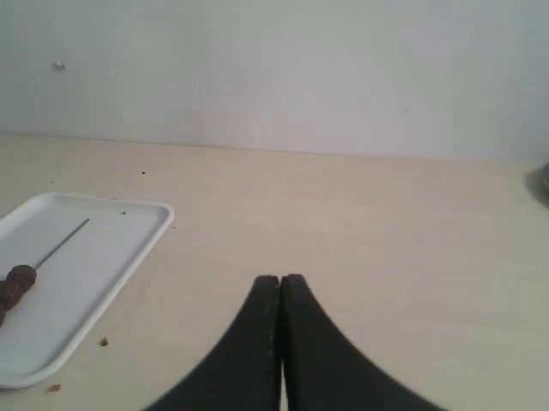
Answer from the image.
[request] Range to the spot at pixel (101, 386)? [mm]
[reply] 307 mm
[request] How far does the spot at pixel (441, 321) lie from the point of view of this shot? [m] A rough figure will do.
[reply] 0.37 m
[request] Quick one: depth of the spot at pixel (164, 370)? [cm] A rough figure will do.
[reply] 32 cm
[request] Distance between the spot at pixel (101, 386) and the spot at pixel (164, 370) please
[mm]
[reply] 44 mm
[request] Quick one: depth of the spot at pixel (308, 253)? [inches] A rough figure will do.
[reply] 18 in
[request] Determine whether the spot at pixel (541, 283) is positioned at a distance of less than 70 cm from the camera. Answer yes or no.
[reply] yes
